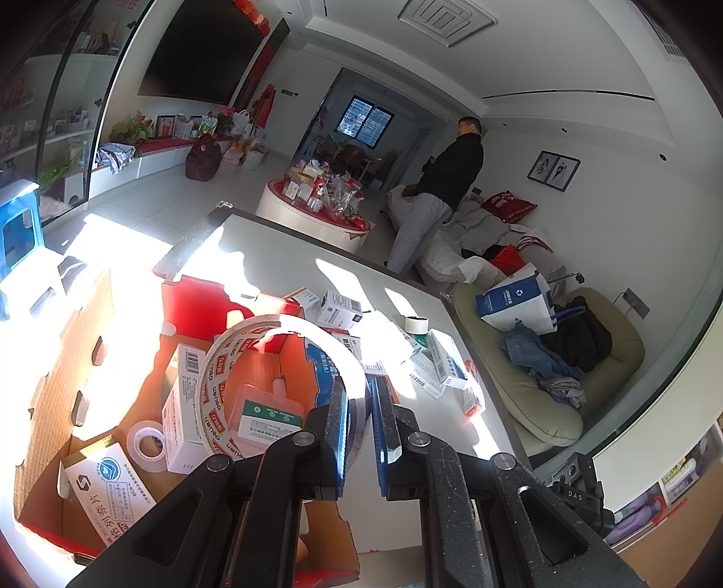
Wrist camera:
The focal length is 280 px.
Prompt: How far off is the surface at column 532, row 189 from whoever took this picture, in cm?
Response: 227.6cm

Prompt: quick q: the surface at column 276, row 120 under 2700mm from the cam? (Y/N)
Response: N

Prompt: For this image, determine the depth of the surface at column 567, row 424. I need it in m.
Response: 0.713m

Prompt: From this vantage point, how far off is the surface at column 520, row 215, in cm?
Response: 226.1cm

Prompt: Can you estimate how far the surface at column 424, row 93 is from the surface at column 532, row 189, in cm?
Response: 263.0cm

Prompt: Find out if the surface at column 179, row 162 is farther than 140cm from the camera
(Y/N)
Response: Y

